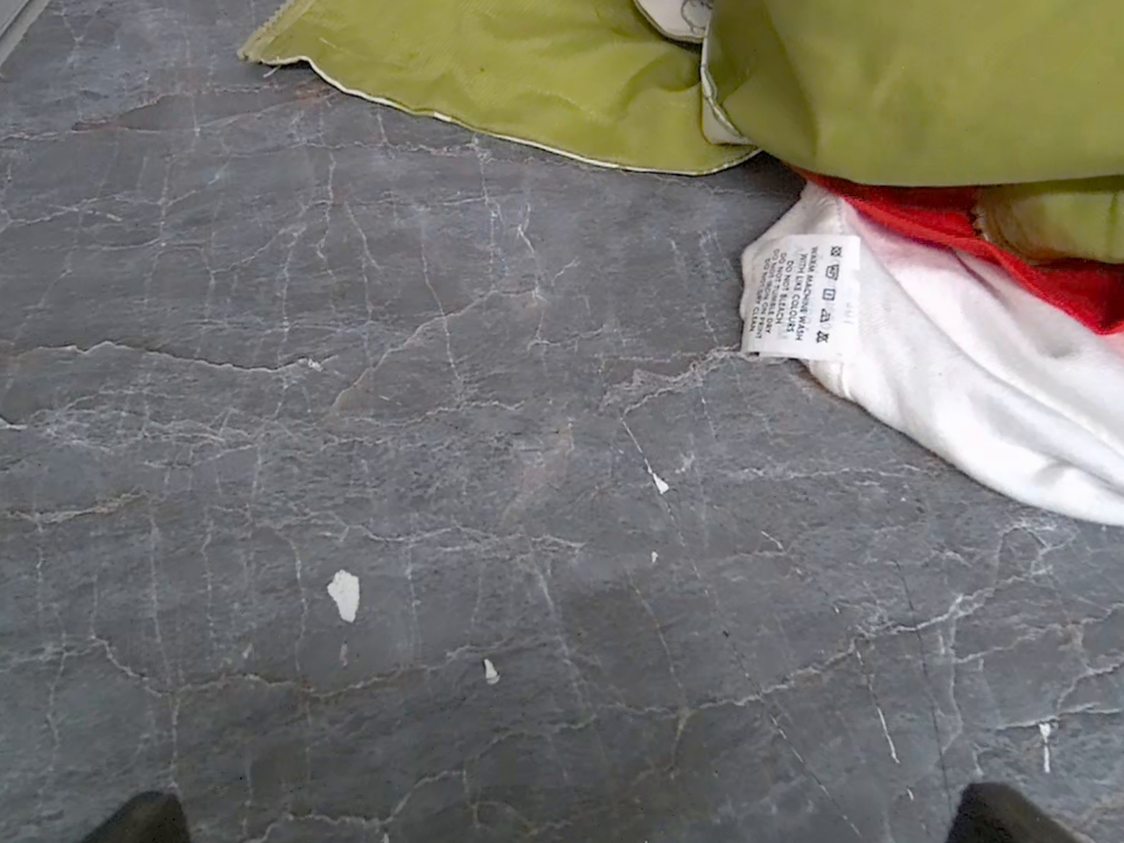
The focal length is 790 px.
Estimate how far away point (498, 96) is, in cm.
23.8
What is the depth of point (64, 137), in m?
0.233
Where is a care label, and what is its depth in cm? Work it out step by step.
Position in the image: (802, 276)
Endpoints: (795, 356), (803, 234)
Span in the image = √((803 − 795)² + (356 − 234)²) = 122 px
Physical span ≈ 2.8 cm
Depth = focal length × physical span ÷ span in the image = 790 × 2.8 ÷ 122 = 18.1 cm
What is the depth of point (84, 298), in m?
0.201
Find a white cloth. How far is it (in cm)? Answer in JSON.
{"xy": [1122, 431], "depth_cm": 16.6}
